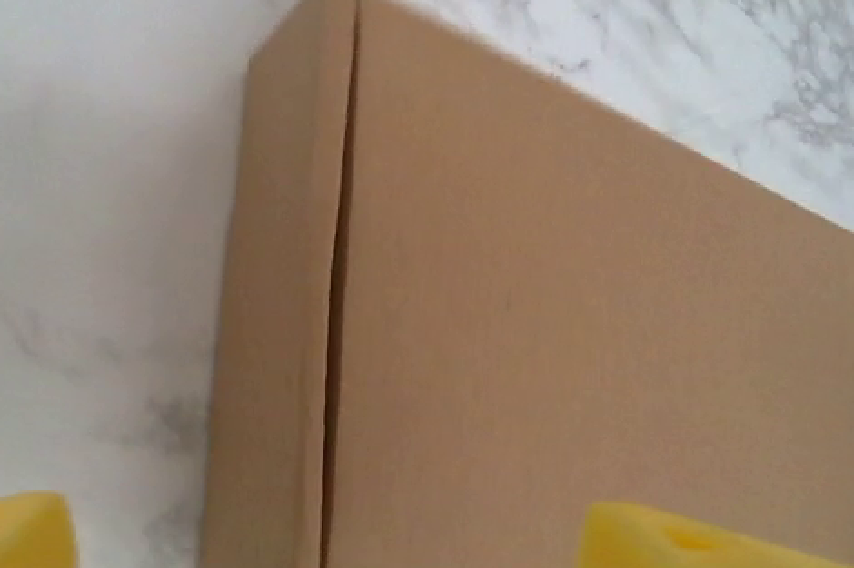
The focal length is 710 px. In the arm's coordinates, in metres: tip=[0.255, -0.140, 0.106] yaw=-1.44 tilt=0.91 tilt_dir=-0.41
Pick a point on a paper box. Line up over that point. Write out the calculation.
Paper box: pixel (542, 407)
Where the gripper would land: (113, 505)
Gap right in the image ≈ 0.096 m
Gap up in the image ≈ 0.026 m
Image right, in the arm's axes = (cos(yaw), sin(yaw)) = (cos(-1.44), sin(-1.44)) = (0.130, -0.991)
Image up, in the arm's axes = (-sin(yaw), cos(yaw)) = (0.991, 0.130)
Move = gap right × image right + gap up × image up = 0.096 × (0.130, -0.991) + 0.026 × (0.991, 0.130) = (0.038, -0.092) m
New position = tip + move = (0.255, -0.140) + (0.038, -0.092) = (0.293, -0.232) m
Distance to move = √(0.038² + (-0.092)²) = 0.100 m
Lined up before moving (within 0.02 m)? 0.100 ≥ 0.02, so no
